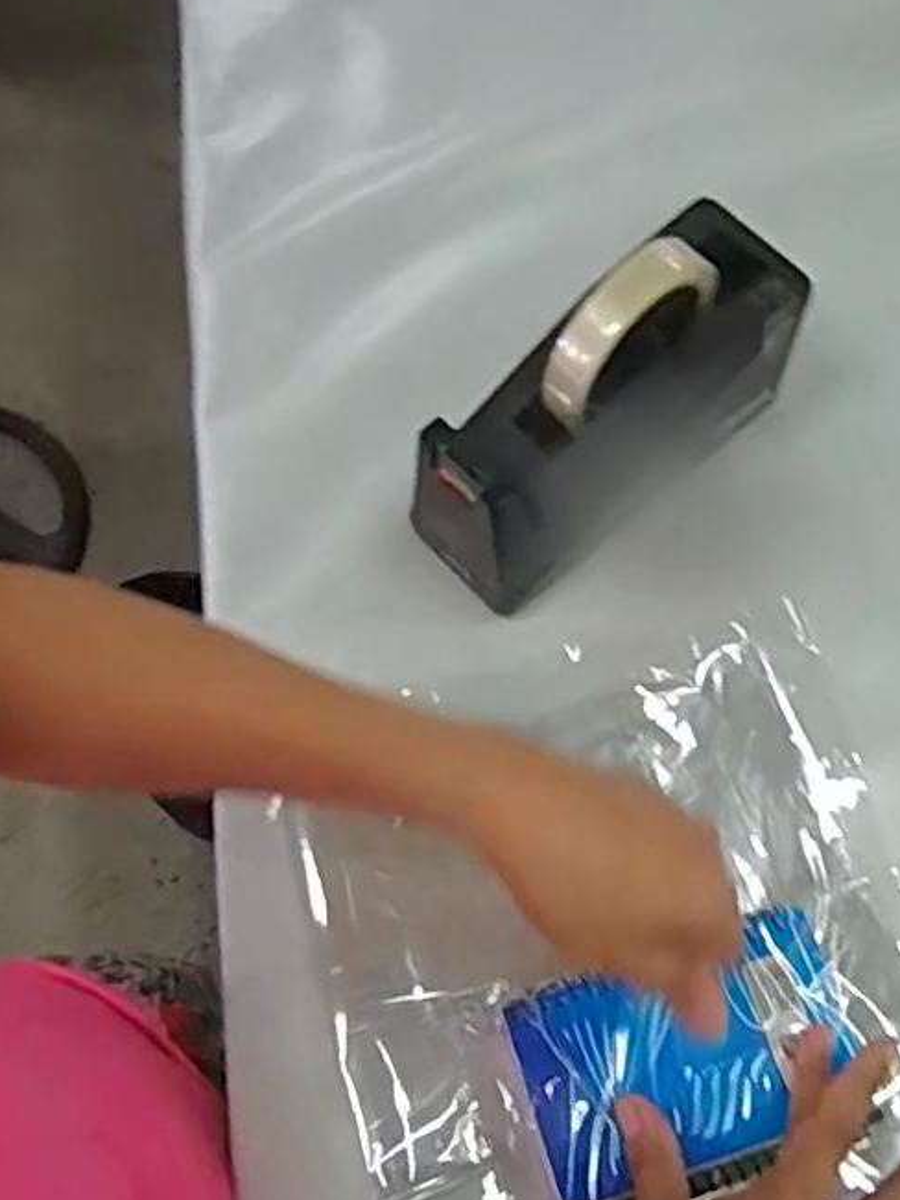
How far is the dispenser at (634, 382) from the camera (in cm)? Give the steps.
Opposite edges: (435, 557), (783, 256)
Real span: about 21.6 cm
Apparent span = sqrt((783 - 435)^2 + (557 - 256)^2) = 460 px
Focal length: about 1060 px
Distance = focal length * real span / apparent span = 1060 * 21.6 / 460 = 49.8 cm
